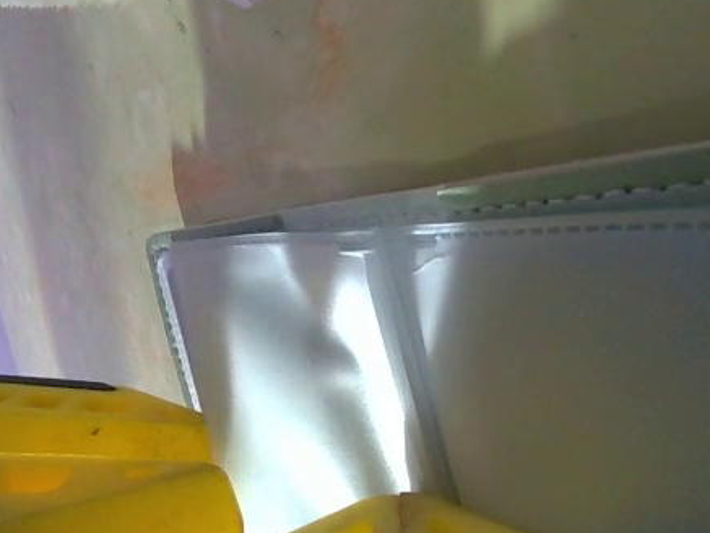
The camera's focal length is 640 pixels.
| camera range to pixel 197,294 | 140 millimetres |
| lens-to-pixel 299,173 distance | 105 millimetres |
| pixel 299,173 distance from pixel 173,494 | 53 millimetres |
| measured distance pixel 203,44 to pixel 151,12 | 25 millimetres |
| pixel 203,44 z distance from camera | 122 millimetres |
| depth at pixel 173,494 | 93 millimetres |
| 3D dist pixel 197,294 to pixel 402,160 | 72 millimetres |
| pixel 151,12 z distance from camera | 138 millimetres |
